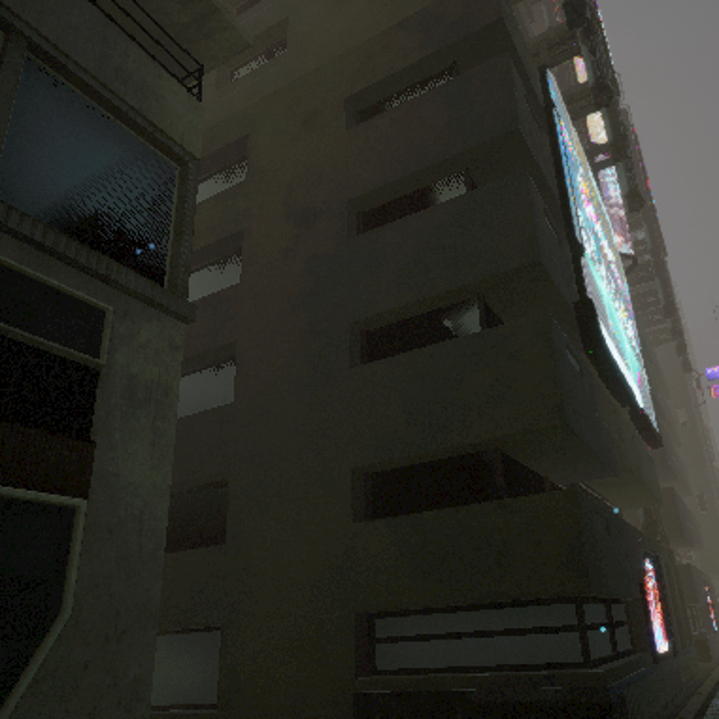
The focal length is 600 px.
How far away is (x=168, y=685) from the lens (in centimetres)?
1242

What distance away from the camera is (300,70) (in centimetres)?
1874

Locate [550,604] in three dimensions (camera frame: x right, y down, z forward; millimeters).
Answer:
(2869, 3692, 8604)

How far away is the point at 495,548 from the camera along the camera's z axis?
29.5 ft

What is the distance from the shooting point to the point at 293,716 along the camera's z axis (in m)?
9.91

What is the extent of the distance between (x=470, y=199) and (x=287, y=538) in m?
7.31

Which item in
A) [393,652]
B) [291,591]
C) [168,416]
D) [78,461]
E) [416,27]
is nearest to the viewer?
[78,461]

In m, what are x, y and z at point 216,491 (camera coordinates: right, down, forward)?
(-3.12, 2.95, 13.59)

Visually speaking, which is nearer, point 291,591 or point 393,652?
point 393,652

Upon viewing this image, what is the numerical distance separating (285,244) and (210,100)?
9441mm

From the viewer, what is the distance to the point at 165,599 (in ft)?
40.9

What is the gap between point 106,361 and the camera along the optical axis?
7.84 metres

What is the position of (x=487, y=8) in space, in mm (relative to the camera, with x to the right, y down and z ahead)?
(2799, -7473, 13209)

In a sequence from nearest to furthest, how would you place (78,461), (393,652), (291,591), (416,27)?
(78,461) < (393,652) < (291,591) < (416,27)

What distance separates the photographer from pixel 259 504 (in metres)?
11.9

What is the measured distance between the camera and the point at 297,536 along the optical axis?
439 inches

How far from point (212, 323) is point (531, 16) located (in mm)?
21158

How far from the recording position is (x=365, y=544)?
1030 cm

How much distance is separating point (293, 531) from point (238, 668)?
261 centimetres

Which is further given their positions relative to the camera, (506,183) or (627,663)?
(506,183)

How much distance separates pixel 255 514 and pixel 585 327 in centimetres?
762

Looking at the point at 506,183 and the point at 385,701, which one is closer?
the point at 385,701

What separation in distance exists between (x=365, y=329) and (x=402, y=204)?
2.95 metres
